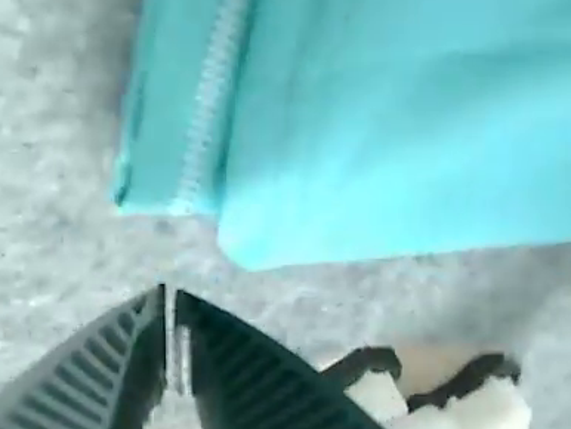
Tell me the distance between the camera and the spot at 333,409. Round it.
4 in

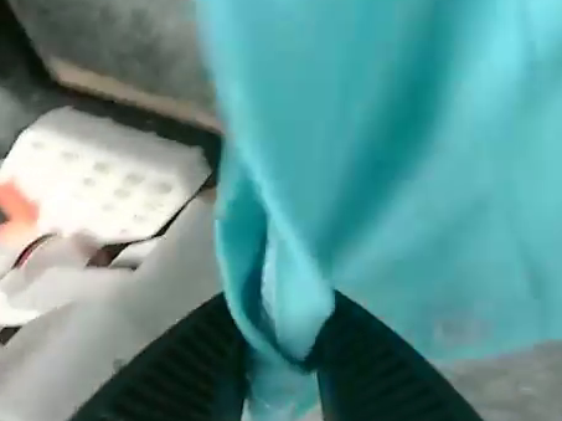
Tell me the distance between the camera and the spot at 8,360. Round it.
6 in

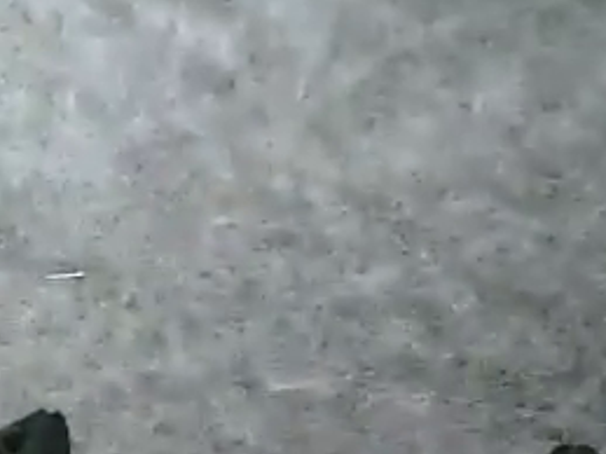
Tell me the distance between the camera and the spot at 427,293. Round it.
8 in

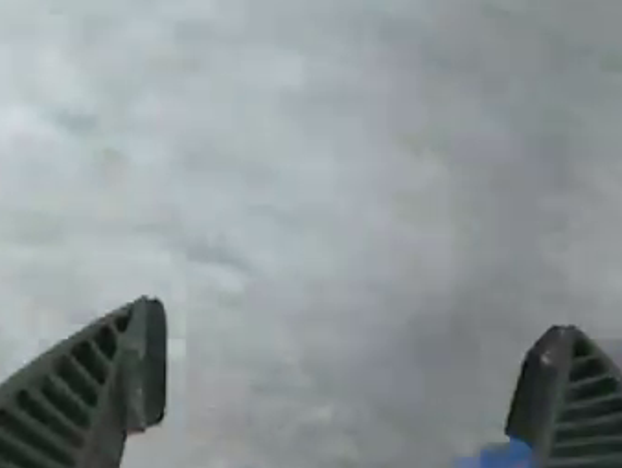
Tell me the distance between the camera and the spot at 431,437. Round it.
11 in

